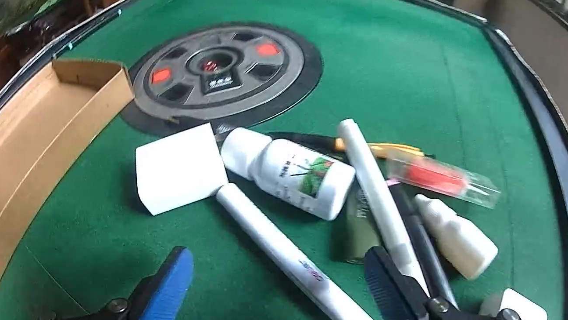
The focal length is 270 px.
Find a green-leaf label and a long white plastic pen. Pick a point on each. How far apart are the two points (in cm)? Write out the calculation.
Green-leaf label: at (293, 175), depth ≈ 14.5 cm
Long white plastic pen: at (302, 276), depth ≈ 13.3 cm
Offset across the image ≈ 5.3 cm
Depth offset = 14.5 − 13.3 = 1.2 cm
Distance = √(offset across the image² + depth offset²) = √(5.3² + 1.2²) = 5.4 cm
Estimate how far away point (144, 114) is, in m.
0.229
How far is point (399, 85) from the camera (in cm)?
25.0
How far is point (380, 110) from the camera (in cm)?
22.5
